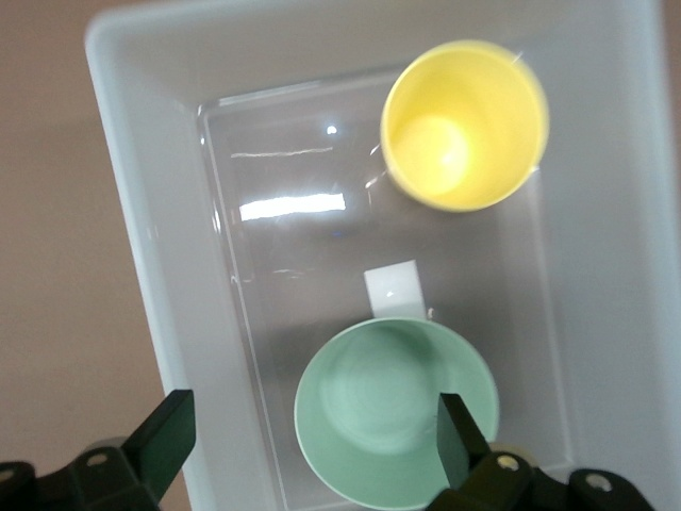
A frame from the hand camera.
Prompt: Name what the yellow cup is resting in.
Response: A translucent plastic bin

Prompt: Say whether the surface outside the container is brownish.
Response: Yes, it is brownish

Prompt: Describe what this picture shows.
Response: A robot gripper's dark jaws reach over a translucent plastic bin holding a yellow cup, a mint-green cup or bowl and a small white piece.

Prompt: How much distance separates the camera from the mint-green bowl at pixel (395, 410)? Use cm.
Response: Depth: 29.1 cm.

